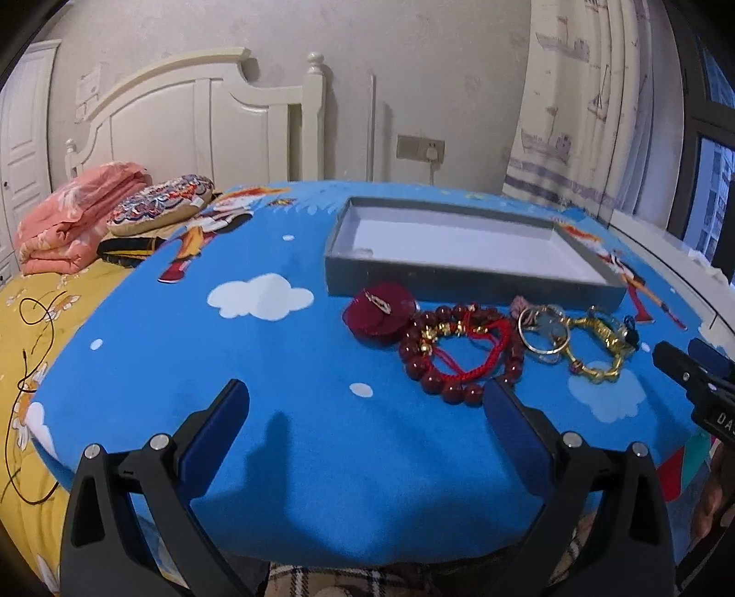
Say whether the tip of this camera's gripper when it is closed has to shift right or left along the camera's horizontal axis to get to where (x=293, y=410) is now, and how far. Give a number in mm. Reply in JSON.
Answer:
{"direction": "left", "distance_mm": 36}

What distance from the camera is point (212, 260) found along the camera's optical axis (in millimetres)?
260

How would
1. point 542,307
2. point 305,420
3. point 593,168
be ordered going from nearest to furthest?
point 305,420 → point 542,307 → point 593,168

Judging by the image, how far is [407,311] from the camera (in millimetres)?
173

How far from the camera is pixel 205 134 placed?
825 millimetres

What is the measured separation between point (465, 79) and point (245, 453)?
1.165 m

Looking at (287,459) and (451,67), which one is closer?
(287,459)

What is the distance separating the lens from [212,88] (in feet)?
2.349

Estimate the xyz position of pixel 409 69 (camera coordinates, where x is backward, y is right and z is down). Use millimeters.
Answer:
(-743, 150, -823)

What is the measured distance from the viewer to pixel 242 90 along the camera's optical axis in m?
0.736

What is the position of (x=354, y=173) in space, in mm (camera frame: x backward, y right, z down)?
(-976, -45, -476)

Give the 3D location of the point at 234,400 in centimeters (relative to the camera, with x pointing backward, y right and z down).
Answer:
(-9.6, -5.1, 3.8)

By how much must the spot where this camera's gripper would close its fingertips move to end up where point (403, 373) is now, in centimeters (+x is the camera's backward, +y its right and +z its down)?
(-2.4, 2.1, 0.5)

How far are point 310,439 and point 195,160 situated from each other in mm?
1191

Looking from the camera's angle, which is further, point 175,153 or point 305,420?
point 175,153

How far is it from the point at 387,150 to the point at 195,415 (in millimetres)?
1041

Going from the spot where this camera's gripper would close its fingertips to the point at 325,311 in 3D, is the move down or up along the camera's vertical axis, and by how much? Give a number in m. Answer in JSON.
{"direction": "up", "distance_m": 0.029}

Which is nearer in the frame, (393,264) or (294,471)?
(294,471)

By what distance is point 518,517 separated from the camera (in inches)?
3.27

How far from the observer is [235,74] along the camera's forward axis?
693 millimetres

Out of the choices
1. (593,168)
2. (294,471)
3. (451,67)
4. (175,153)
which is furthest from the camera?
(175,153)

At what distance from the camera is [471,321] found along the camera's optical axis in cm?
18.0

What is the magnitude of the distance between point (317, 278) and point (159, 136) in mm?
1209

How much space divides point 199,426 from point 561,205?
930 millimetres

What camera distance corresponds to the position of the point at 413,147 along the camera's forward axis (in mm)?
914

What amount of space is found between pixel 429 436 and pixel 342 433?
0.135ft

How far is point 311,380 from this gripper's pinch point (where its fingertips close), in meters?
0.035
